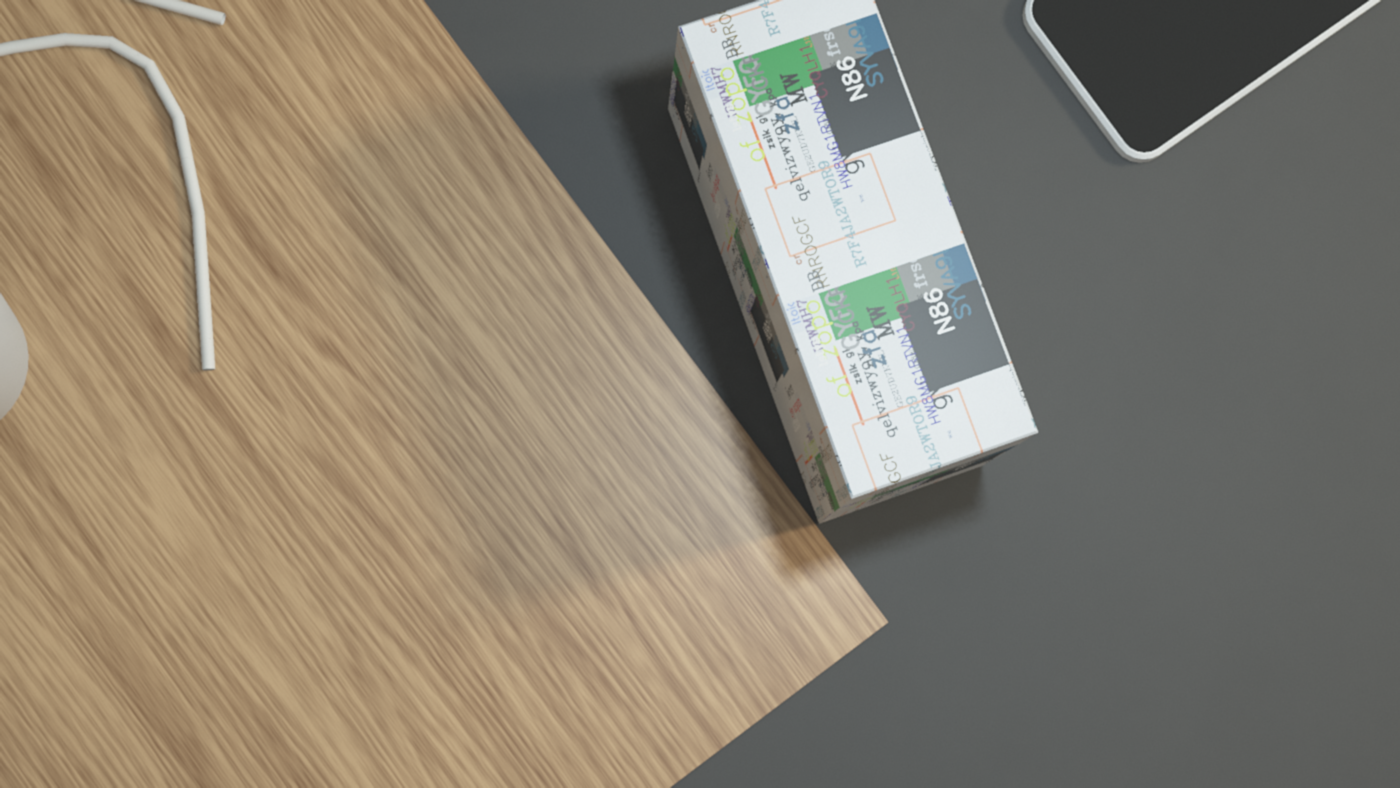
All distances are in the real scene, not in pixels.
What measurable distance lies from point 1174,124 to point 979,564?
0.180 meters

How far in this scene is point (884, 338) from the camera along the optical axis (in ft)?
2.179

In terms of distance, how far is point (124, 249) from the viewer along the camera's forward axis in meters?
0.753

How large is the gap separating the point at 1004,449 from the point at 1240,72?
190 millimetres

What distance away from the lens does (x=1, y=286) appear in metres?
0.748

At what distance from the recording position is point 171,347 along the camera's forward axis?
748 millimetres

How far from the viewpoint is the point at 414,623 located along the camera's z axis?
0.738m

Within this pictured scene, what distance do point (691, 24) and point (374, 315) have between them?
0.167 m

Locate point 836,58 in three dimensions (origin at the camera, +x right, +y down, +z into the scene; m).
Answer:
(0.045, -0.110, 0.677)

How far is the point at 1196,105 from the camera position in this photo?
77.4cm

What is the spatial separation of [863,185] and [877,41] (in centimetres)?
4.9

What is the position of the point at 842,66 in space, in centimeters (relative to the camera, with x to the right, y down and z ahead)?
(4.7, -10.7, 67.7)

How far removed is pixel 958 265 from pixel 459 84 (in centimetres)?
21.2

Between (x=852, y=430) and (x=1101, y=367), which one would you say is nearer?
(x=852, y=430)

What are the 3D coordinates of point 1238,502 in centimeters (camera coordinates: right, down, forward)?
(19.8, 4.0, 76.1)

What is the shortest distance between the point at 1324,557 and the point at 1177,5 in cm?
21.3

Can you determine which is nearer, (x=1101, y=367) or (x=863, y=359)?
(x=863, y=359)

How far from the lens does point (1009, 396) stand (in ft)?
2.177

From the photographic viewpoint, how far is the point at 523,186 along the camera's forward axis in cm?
76.3

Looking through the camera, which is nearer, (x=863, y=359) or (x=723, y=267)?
(x=863, y=359)

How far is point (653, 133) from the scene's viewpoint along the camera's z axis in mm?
770
